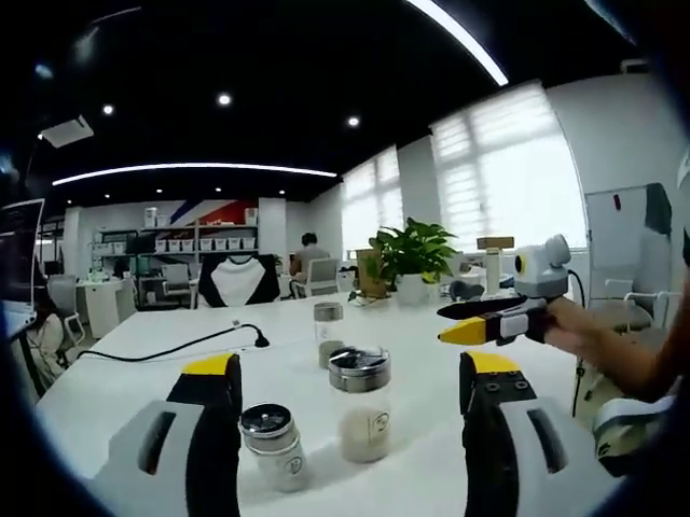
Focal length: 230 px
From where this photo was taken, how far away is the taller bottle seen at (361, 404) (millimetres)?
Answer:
Around 160 mm.
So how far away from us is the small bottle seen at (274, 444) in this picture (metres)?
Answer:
Around 0.115 m.
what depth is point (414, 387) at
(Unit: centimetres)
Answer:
Around 30.6 cm.
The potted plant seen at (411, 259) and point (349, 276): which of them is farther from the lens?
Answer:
Point (349, 276).
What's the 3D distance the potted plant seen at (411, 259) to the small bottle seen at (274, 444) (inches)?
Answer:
Around 33.0 in.
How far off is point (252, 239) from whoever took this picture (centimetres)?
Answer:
Around 476.6 cm.
